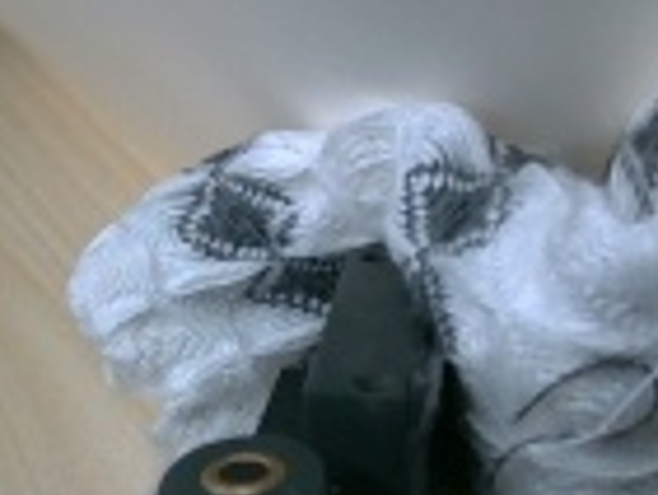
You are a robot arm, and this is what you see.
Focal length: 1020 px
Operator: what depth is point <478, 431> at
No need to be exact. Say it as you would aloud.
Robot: eight centimetres
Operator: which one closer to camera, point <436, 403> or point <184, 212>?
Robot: point <436, 403>
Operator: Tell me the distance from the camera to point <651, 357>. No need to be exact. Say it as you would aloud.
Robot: seven centimetres
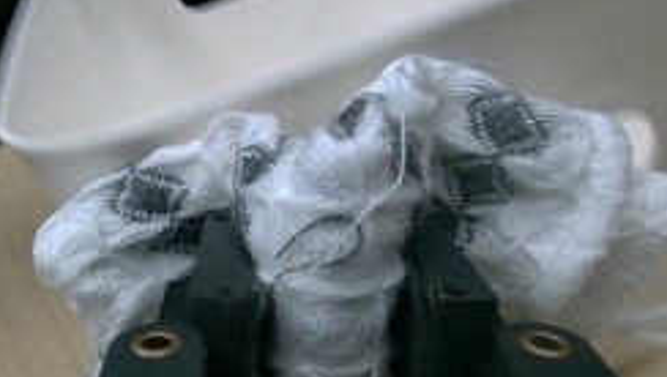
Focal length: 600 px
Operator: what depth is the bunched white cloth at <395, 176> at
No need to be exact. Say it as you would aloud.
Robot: eight centimetres
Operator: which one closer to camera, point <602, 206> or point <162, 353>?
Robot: point <162, 353>
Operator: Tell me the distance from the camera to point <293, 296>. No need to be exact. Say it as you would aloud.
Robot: eight centimetres
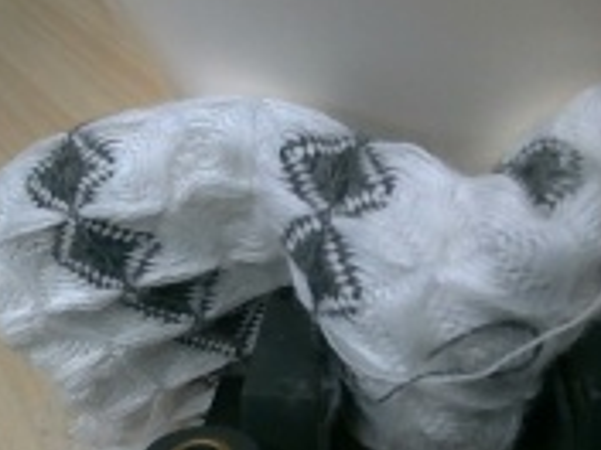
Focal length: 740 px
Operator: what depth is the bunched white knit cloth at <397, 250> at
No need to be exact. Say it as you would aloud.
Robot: seven centimetres
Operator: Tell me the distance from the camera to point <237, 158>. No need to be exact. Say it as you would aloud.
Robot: eight centimetres
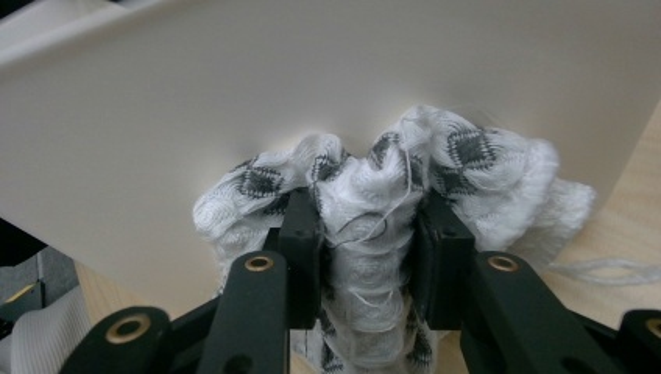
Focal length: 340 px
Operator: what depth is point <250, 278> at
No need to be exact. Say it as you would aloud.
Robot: six centimetres
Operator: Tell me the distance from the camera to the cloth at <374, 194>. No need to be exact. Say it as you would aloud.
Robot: seven centimetres
